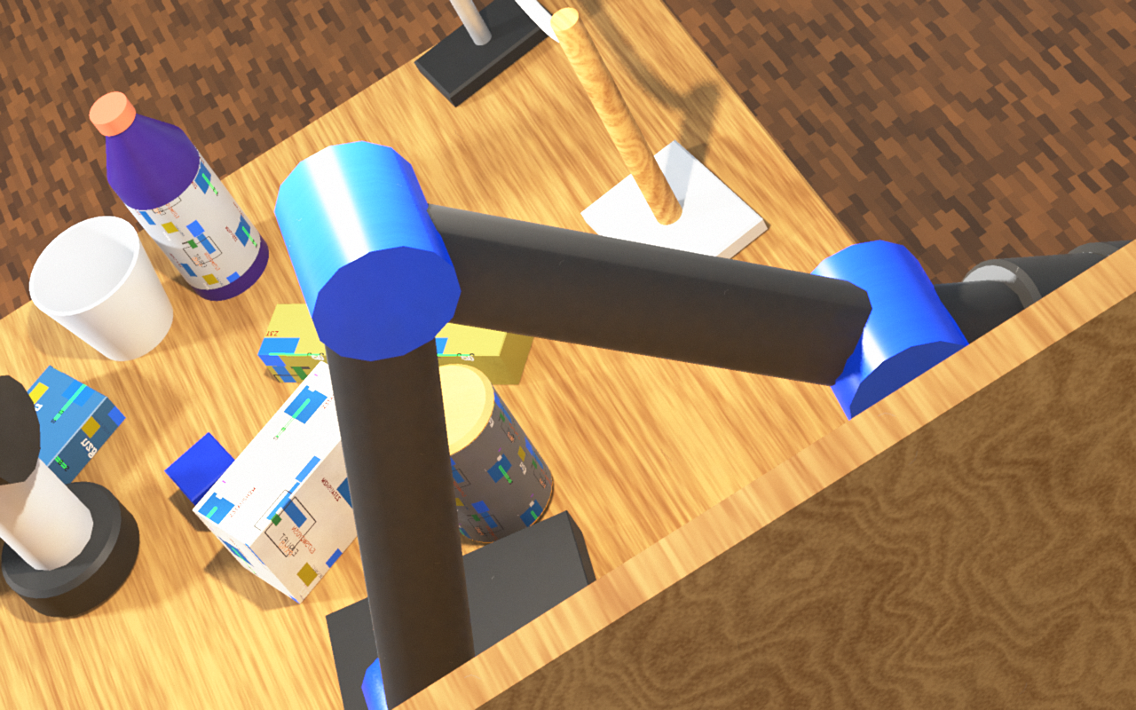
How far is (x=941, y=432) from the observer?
2.934 ft

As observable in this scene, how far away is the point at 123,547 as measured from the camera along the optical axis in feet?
5.676

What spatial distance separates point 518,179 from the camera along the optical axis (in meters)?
1.829

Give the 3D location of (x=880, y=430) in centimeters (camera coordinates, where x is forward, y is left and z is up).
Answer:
(89.3, -11.3, -2.8)

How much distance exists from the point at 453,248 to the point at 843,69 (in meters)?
1.727

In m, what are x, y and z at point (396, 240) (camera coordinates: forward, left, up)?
(1.055, 0.074, 0.049)

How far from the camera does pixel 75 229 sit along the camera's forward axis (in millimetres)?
1861

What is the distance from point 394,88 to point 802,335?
0.855 meters

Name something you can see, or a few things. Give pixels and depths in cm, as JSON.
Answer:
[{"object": "can", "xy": [490, 459], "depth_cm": 157.3}, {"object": "bottle", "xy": [179, 201], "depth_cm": 178.8}]

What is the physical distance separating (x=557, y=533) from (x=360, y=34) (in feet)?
5.312

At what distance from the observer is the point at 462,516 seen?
5.286ft

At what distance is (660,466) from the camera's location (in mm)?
1624

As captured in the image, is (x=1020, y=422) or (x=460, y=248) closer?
(x=1020, y=422)

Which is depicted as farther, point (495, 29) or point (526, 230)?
point (495, 29)

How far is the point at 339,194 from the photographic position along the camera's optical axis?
42.40 inches

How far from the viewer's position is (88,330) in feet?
5.995

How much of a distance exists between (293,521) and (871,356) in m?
0.595

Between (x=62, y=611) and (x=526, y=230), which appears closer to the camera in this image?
(x=526, y=230)
